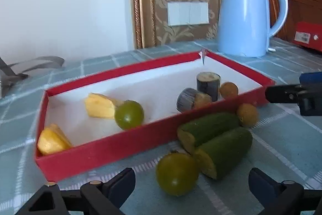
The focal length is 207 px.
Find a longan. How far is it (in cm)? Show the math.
Position in the image: (247, 115)
Endpoints: (243, 103), (252, 126)
Span in pixels = sqrt((252 - 243)^2 + (126 - 103)^2) = 25 px
Physical span ≈ 2.9 cm
Distance from the camera = focal length * physical span / span in pixels = 207 * 2.9 / 25 = 24.0 cm
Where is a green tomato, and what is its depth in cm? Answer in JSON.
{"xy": [129, 115], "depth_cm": 22.0}
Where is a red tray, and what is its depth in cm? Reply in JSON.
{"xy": [106, 150], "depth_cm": 18.0}
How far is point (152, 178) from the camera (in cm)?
18.1
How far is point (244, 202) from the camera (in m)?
0.158
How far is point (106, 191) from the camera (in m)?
0.098
